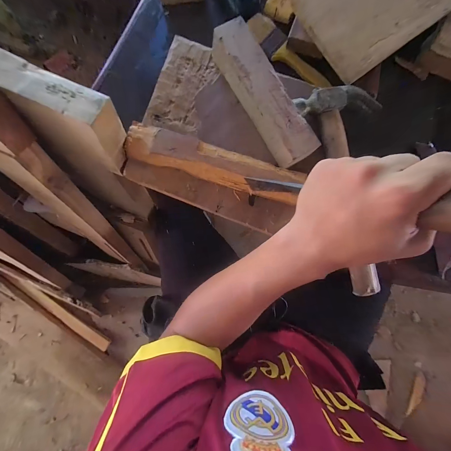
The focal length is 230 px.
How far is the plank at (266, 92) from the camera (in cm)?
29.4
